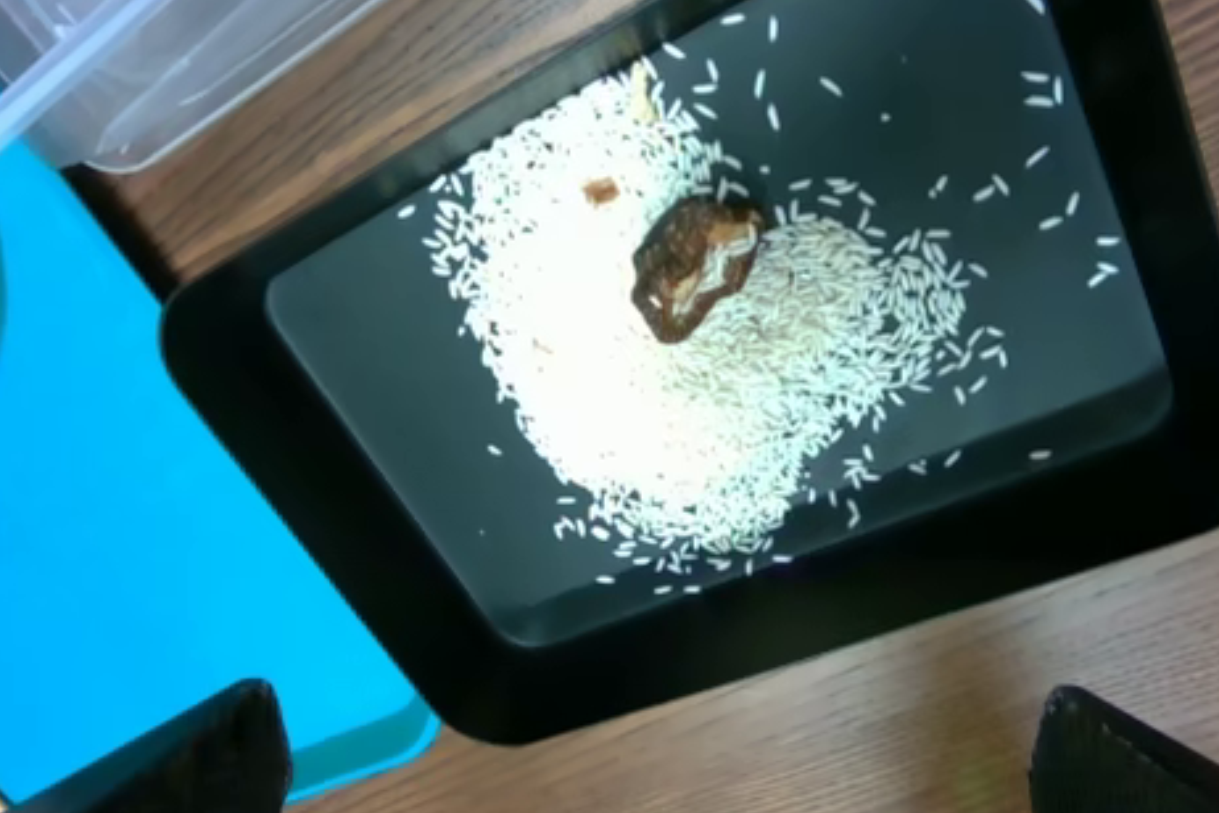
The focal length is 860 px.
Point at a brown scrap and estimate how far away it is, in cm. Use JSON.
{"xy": [695, 257], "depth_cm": 23.3}
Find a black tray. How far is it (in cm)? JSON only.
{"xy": [1191, 460], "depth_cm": 24.8}
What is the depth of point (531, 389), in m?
0.280
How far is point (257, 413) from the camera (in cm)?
27.2
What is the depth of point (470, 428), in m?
0.290
